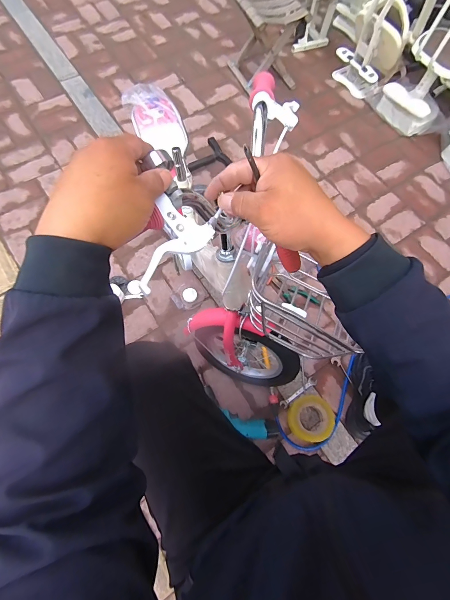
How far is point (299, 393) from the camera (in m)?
0.94
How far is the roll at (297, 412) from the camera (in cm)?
90.0
